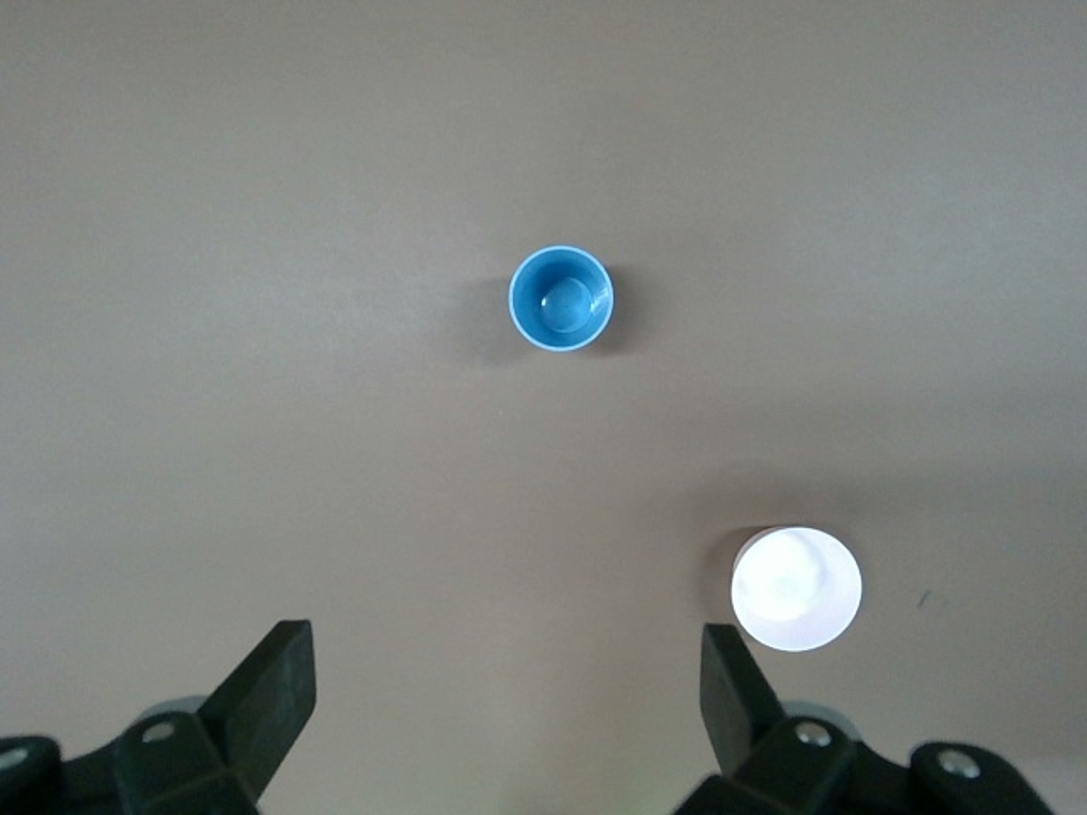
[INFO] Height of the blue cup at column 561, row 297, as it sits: 9 cm
